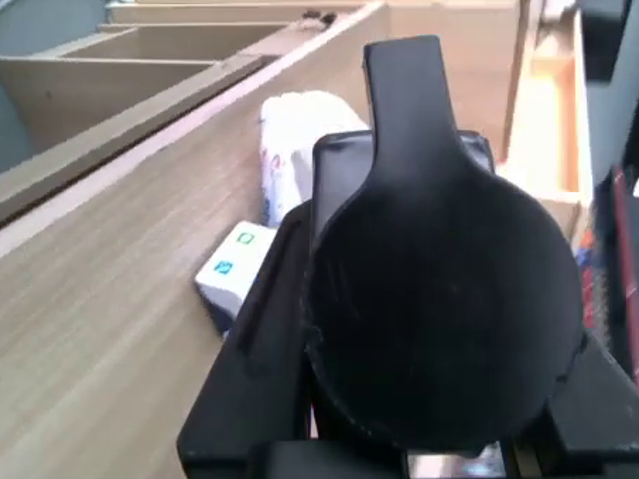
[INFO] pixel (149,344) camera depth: 42.5 cm
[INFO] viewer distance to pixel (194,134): 43.1 cm
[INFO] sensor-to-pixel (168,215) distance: 42.0 cm
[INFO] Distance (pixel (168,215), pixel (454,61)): 68.6 cm
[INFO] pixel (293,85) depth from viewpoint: 58.0 cm
